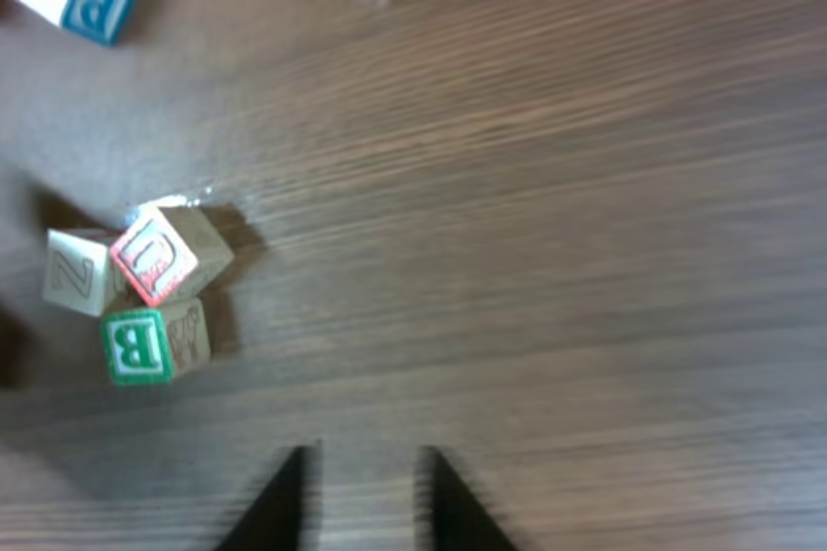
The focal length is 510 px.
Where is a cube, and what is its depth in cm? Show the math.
Location: (156, 343)
Opposite edges: (150, 309), (163, 382)
Size in pixels = √((163 − 150)² + (382 − 309)²) = 74 px
Actual size ≈ 3.0 cm
Depth = focal length × actual size ÷ size in pixels = 510 × 3.0 ÷ 74 = 20.7 cm
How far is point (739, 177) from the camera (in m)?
0.176
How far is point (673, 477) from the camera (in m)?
0.194
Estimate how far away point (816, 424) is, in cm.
18.1
